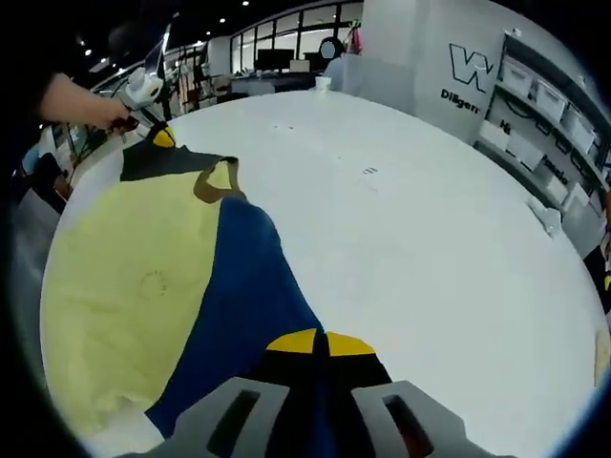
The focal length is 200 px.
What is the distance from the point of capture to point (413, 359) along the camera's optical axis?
111mm

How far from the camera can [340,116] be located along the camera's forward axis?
452 mm

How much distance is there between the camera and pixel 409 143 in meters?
0.374

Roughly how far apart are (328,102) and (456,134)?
6.335ft

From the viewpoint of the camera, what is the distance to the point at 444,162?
336 millimetres

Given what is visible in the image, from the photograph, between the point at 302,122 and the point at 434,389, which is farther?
the point at 302,122

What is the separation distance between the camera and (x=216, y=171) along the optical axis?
21.3cm

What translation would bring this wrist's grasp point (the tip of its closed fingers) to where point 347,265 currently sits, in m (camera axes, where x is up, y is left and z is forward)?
(0.034, -0.013, 0.032)

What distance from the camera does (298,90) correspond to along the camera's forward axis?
1796mm

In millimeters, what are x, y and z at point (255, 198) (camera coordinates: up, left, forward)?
(43, 65, 205)

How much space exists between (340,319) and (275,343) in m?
0.056

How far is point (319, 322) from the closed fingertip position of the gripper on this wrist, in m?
0.012

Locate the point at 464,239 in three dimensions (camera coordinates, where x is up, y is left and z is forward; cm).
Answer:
(0.0, -17.4, 19.2)

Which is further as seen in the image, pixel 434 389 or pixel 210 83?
pixel 210 83

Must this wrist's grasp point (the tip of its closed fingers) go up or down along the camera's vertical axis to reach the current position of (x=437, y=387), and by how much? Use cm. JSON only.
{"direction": "down", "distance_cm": 5.0}

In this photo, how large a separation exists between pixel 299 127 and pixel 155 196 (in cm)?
30.0

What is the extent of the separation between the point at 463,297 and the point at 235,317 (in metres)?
0.187

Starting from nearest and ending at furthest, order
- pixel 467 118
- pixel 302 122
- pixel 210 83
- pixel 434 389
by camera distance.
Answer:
1. pixel 434 389
2. pixel 302 122
3. pixel 467 118
4. pixel 210 83

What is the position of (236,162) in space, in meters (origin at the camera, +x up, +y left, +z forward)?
(0.104, 0.108, 0.244)

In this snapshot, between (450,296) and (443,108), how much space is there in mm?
2428

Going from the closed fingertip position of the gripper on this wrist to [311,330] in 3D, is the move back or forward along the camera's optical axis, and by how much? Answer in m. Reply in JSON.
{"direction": "back", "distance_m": 0.027}

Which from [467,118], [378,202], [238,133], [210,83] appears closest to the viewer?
[378,202]

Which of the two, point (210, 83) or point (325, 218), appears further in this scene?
point (210, 83)

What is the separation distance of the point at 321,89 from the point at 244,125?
544mm

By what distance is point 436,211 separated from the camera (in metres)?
0.219

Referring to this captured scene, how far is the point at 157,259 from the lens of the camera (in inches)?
5.49

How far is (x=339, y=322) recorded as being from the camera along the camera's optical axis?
0.129 metres
